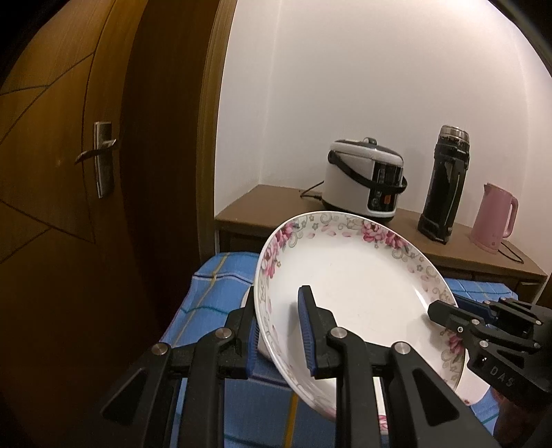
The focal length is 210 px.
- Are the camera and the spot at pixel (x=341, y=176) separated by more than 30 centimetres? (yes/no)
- Yes
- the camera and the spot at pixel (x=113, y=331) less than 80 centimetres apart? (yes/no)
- Yes
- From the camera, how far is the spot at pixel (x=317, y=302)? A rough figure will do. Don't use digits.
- Fourteen centimetres
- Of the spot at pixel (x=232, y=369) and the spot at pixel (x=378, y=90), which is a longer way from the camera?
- The spot at pixel (x=378, y=90)
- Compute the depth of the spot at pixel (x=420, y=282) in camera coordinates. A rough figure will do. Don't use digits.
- Sixteen centimetres
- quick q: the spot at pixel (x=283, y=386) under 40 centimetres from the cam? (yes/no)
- Yes
